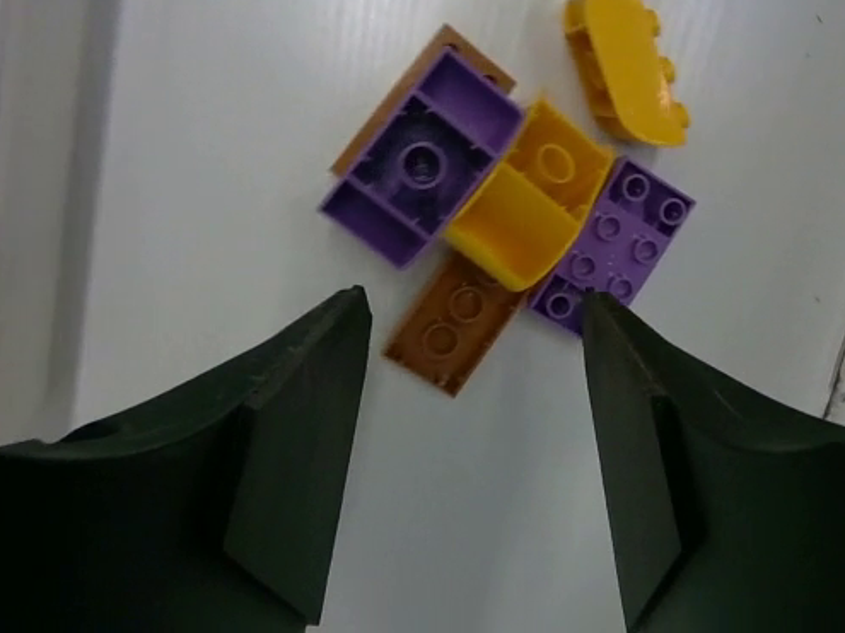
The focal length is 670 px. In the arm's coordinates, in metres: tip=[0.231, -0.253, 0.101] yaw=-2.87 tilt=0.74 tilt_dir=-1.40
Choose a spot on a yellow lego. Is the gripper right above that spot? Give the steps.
Yellow lego: pixel (611, 31)
Going straight down, the gripper lands at: (464, 263)
Offset right in the image: about 0.047 m
Offset up in the image: about 0.070 m
Image right, in the arm's axes = (cos(yaw), sin(yaw)) = (cos(-2.87), sin(-2.87)) = (-0.963, -0.268)
Image up, in the arm's axes = (-sin(yaw), cos(yaw)) = (0.268, -0.963)
Move = offset right * image right + offset up * image up = 0.047 * (-0.963, -0.268) + 0.070 * (0.268, -0.963) = (-0.027, -0.080) m
Goal = tip + move = (0.231, -0.253) + (-0.027, -0.080) = (0.204, -0.333) m
Distance to move = sqrt((-0.027)^2 + (-0.080)^2) = 0.084 m
Lined up (within 0.02 m)? 0.084 >= 0.02, so no
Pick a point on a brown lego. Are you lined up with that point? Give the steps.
Brown lego: pixel (460, 313)
Going straight down, the gripper lands at: (464, 263)
Offset right in the image: about -0.001 m
Offset up in the image: about -0.025 m
Image right, in the arm's axes = (cos(yaw), sin(yaw)) = (cos(-2.87), sin(-2.87)) = (-0.963, -0.268)
Image up, in the arm's axes = (-sin(yaw), cos(yaw)) = (0.268, -0.963)
Move = offset right * image right + offset up * image up = -0.001 * (-0.963, -0.268) + (-0.025) * (0.268, -0.963) = (-0.006, 0.024) m
Goal = tip + move = (0.231, -0.253) + (-0.006, 0.024) = (0.225, -0.229) m
Distance to move = sqrt((-0.006)^2 + 0.024^2) = 0.025 m
Lined up (within 0.02 m)? 0.025 >= 0.02, so no
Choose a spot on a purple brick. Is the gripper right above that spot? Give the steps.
Purple brick: pixel (453, 128)
Going straight down, the gripper lands at: (464, 263)
Offset right in the image: about -0.002 m
Offset up in the image: about 0.040 m
Image right, in the arm's axes = (cos(yaw), sin(yaw)) = (cos(-2.87), sin(-2.87)) = (-0.963, -0.268)
Image up, in the arm's axes = (-sin(yaw), cos(yaw)) = (0.268, -0.963)
Move = offset right * image right + offset up * image up = -0.002 * (-0.963, -0.268) + 0.040 * (0.268, -0.963) = (0.013, -0.038) m
Goal = tip + move = (0.231, -0.253) + (0.013, -0.038) = (0.244, -0.291) m
Distance to move = sqrt(0.013^2 + (-0.038)^2) = 0.040 m
Lined up (within 0.02 m)? 0.040 >= 0.02, so no
